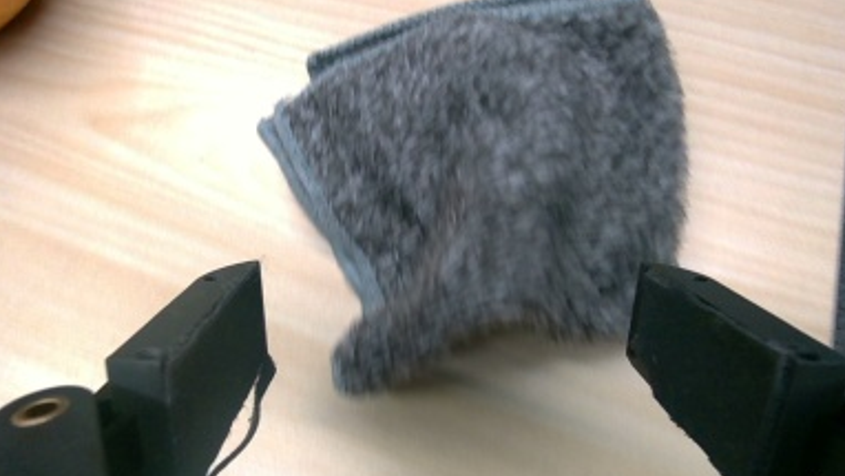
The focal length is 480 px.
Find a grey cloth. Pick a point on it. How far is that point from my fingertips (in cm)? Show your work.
Where the fingertips would meet: pixel (444, 282), depth: about 11.2 cm
Grey cloth: pixel (503, 189), depth: about 15.0 cm
Forward = object depth - fingertip depth = 15.0 - 11.2 = 3.8 cm
Right of the fingertips: about 2.1 cm
Down from the fingertips: about -2.7 cm
Straight-line distance = sqrt(forward^2 + right^2 + down^2) = sqrt(3.8^2 + 2.1^2 + (-2.7)^2) = 5.1 cm
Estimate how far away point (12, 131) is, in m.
0.212
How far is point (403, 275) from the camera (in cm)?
17.1
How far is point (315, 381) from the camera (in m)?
0.167
